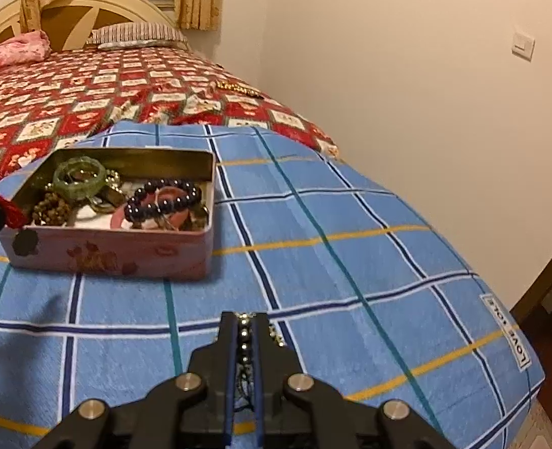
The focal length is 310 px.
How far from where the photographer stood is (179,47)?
170.4cm

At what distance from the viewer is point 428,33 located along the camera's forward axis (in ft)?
3.39

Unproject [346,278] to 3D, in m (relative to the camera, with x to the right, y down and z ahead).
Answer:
(0.063, 0.047, 0.268)

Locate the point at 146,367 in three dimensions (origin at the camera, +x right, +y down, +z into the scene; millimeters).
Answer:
(-82, 93, 173)

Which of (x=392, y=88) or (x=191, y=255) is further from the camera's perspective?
(x=392, y=88)

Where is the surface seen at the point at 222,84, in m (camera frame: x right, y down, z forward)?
(-0.139, -0.388, 0.784)

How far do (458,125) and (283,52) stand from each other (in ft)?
4.86

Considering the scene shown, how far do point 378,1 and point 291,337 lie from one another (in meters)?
1.64

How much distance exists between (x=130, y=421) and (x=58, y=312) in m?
0.18

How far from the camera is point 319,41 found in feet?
5.48

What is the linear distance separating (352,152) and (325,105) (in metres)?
0.36

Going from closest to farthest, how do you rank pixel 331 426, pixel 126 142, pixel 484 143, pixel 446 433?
pixel 331 426 < pixel 446 433 < pixel 126 142 < pixel 484 143

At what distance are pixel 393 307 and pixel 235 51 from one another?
2539 millimetres

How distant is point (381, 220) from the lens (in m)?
0.34

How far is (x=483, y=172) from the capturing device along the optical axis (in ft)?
3.22

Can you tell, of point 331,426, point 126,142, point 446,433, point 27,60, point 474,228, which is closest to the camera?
point 331,426

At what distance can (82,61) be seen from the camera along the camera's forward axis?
3.798ft

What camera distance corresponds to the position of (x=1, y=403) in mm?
113

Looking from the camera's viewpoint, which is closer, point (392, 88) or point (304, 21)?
point (392, 88)

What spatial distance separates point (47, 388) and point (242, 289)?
0.17 metres

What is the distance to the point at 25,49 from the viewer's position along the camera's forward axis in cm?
114.7

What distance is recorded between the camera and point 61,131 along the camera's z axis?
434mm

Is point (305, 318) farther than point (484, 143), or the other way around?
point (484, 143)
